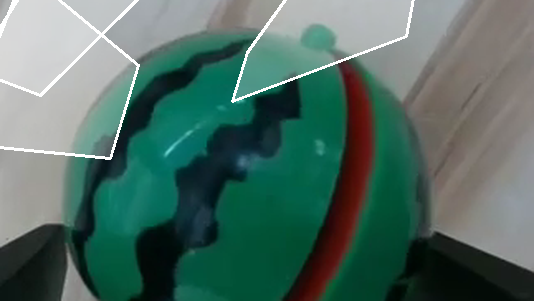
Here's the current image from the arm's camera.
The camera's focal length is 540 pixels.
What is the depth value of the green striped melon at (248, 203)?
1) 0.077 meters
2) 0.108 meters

1)

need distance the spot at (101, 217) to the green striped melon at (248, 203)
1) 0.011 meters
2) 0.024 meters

2)

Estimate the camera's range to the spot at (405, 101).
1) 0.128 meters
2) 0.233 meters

1)

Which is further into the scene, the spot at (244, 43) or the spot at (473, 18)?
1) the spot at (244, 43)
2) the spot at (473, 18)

2)

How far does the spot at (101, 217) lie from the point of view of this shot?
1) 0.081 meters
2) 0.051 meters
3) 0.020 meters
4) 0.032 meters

1)

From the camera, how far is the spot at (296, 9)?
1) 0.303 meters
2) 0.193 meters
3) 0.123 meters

3)

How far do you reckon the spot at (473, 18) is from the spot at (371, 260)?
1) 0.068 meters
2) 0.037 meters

1)

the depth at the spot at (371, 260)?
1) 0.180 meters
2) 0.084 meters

2)

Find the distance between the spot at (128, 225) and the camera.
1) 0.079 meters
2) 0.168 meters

1)

